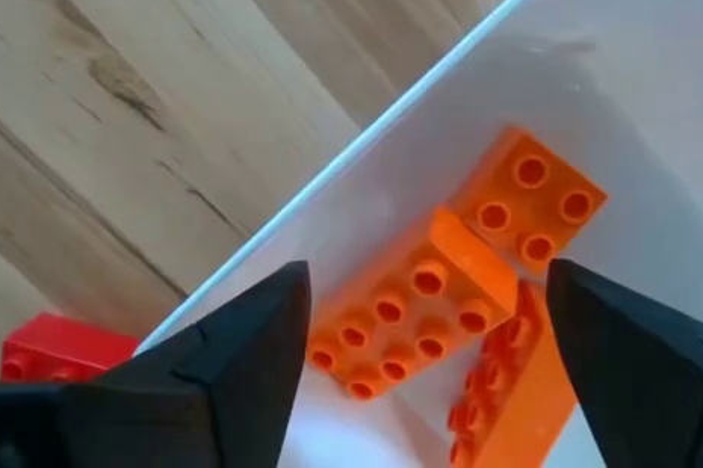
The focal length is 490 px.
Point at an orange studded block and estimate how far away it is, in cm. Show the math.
Pixel: (526, 201)
Edge pixels: (491, 244), (559, 159)
Size in the image = sqrt((559 - 491)^2 + (244 - 159)^2) = 109 px
Physical size: about 3.0 cm
Distance = focal length * physical size / size in the image = 490 * 3.0 / 109 = 13.5 cm
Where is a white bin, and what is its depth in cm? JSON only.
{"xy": [597, 62], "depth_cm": 15.0}
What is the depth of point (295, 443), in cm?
19.3
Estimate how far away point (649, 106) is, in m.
0.152
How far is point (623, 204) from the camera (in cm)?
16.1
